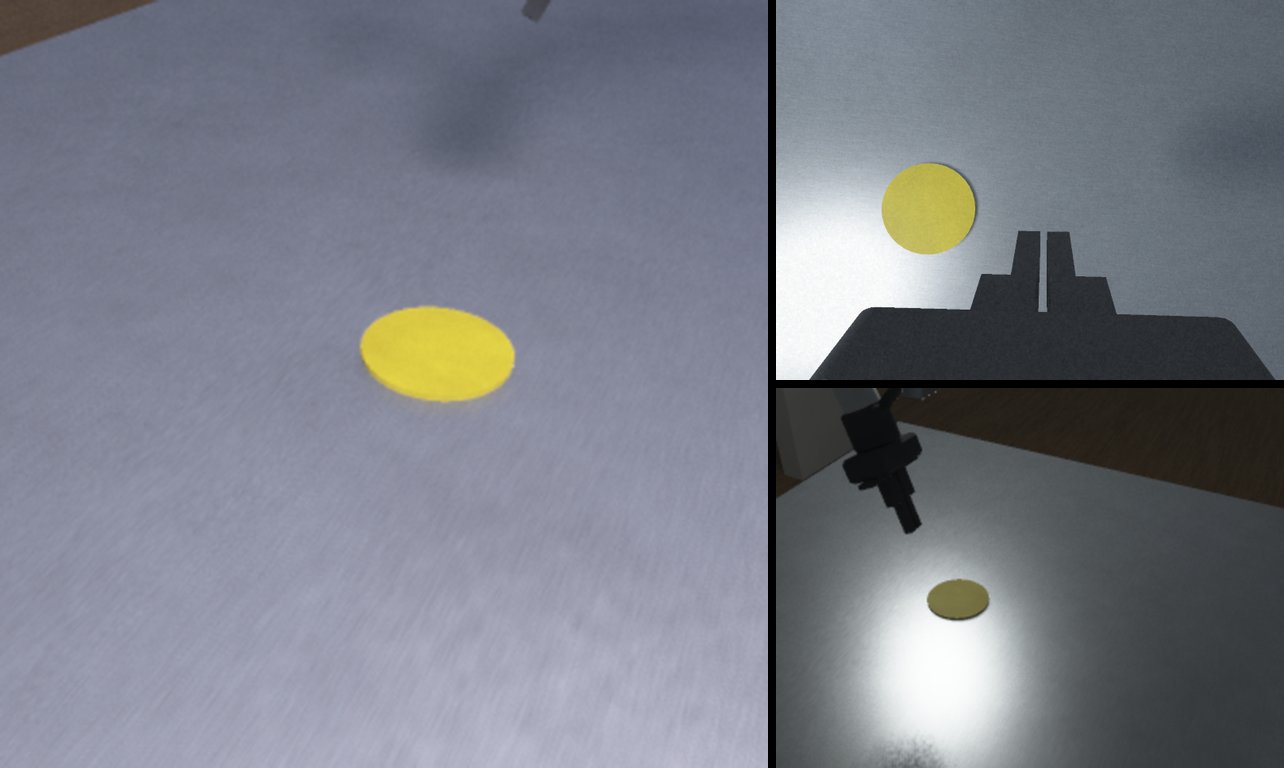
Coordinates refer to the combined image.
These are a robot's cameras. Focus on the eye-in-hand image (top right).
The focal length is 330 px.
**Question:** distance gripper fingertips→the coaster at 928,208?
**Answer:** 19.8 cm

